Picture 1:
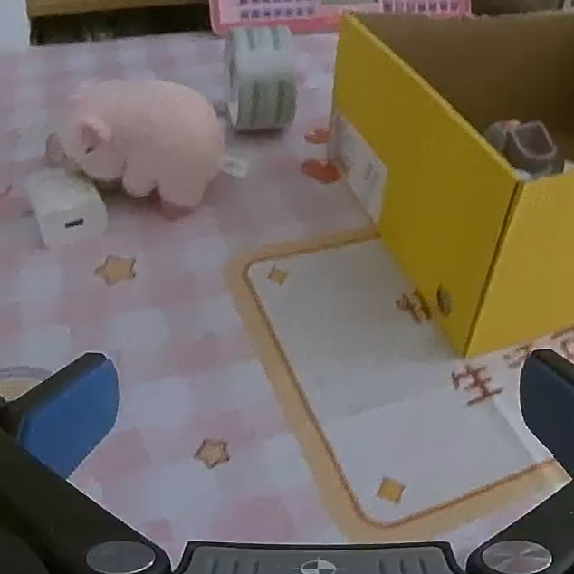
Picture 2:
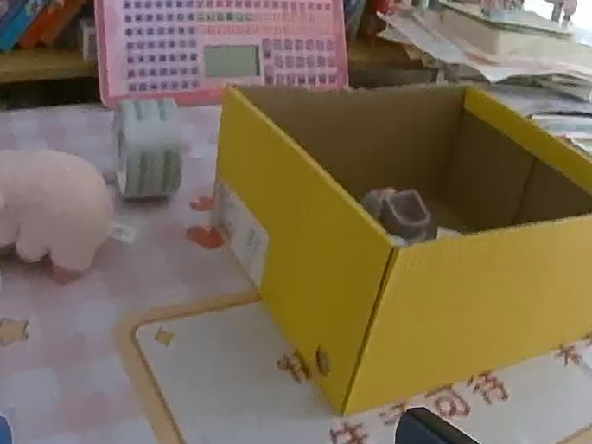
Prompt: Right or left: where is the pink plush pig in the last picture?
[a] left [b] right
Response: [a]

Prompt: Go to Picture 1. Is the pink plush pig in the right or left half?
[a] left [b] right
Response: [a]

